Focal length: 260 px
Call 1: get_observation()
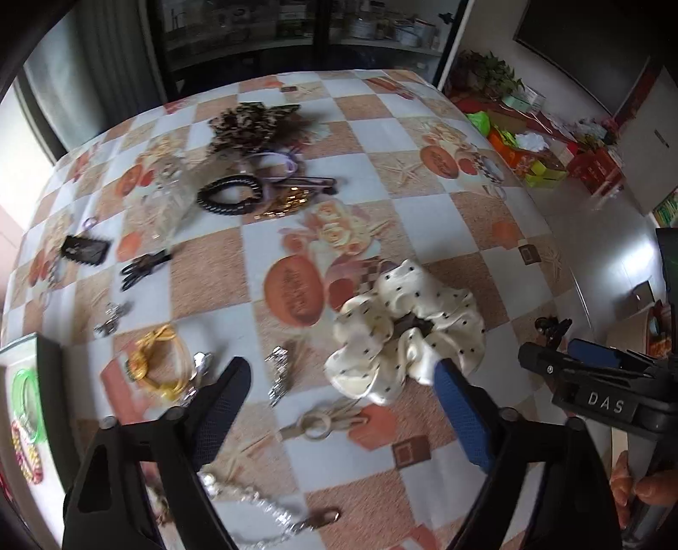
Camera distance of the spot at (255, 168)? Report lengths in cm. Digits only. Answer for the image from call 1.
21.2
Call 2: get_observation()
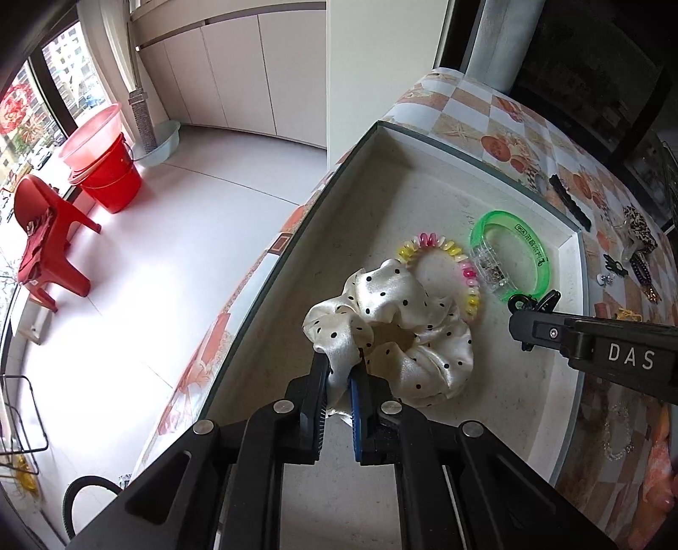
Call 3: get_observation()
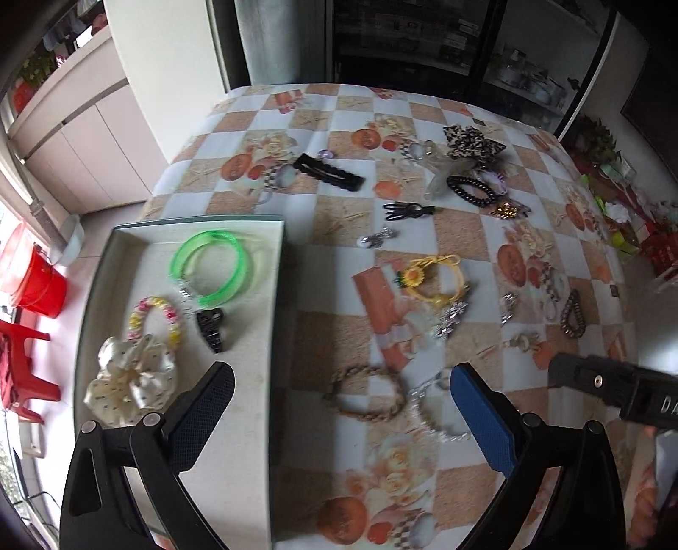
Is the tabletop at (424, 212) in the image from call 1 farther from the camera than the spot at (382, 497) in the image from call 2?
yep
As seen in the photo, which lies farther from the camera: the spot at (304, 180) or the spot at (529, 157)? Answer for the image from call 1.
spot at (529, 157)
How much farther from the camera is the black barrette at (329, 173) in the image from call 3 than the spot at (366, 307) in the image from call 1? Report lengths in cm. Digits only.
14.8
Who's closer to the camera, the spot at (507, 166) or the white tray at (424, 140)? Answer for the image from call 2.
white tray at (424, 140)
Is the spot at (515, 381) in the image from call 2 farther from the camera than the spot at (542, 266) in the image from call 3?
nope
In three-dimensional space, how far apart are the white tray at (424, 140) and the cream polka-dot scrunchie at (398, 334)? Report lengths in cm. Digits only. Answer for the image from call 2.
15.7
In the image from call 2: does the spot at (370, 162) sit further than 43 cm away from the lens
nope
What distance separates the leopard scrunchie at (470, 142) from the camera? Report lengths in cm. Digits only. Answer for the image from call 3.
28.0
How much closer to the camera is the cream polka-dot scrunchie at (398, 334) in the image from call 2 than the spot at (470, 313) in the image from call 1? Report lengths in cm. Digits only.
2.1
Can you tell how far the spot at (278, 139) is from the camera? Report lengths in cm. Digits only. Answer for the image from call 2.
101.4
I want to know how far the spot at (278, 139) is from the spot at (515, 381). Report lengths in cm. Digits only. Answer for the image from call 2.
121.2
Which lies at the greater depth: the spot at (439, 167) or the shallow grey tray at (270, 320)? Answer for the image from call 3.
spot at (439, 167)
